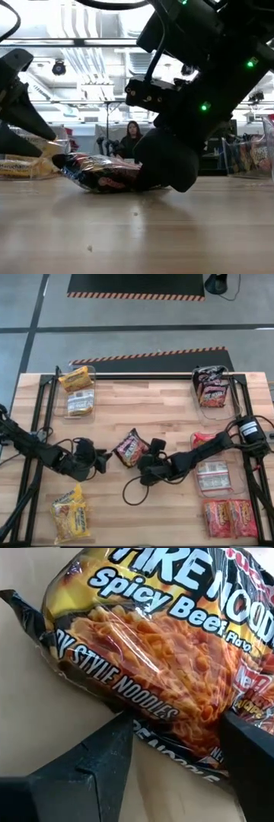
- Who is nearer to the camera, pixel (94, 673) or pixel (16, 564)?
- Pixel (94, 673).
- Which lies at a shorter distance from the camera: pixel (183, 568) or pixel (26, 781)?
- Pixel (26, 781).
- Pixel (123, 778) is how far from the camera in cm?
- ~9.0 centimeters.
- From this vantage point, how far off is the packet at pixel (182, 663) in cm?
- ~8.8 centimeters.
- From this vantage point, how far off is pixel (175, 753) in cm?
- ~9.8 centimeters.
